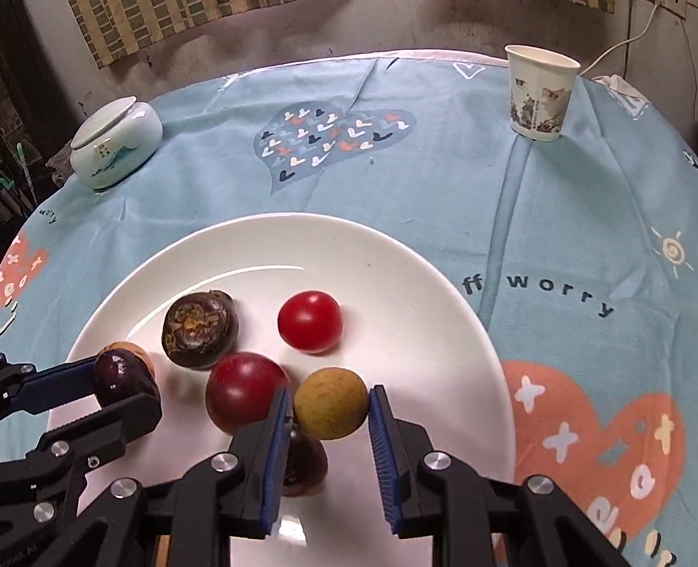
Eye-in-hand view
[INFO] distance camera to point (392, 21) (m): 0.719
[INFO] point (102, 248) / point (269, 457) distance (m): 0.312
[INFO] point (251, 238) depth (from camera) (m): 0.204
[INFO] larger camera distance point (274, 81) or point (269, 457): point (274, 81)
